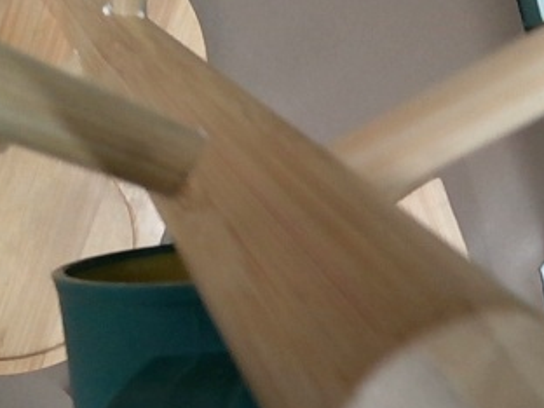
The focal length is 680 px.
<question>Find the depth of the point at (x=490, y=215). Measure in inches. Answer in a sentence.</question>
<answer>I'd say 16.6 in.</answer>
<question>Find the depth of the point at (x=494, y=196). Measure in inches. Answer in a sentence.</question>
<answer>I'd say 16.4 in.</answer>
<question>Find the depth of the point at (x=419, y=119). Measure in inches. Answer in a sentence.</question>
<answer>I'd say 3.0 in.</answer>
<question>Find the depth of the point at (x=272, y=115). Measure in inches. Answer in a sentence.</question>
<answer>I'd say 3.7 in.</answer>
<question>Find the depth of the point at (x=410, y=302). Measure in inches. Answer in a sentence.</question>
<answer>I'd say 1.9 in.</answer>
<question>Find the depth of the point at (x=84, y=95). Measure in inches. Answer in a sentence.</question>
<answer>I'd say 3.1 in.</answer>
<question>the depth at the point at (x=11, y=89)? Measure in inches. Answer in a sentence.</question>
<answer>It's about 2.8 in away.</answer>
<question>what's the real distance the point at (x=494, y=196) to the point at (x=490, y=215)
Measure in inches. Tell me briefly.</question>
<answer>Around 0.5 in.</answer>
